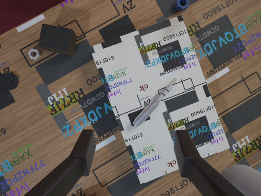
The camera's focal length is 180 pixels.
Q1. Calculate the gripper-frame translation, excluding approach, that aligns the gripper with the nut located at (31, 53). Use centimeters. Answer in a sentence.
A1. Move 14.1 cm to the left and 3.2 cm up.

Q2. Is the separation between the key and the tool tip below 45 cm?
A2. yes

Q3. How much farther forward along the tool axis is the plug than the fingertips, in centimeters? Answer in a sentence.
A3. It's 8.9 cm.

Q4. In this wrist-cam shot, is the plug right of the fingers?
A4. yes

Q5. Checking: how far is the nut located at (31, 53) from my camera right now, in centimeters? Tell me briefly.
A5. 25.0 cm.

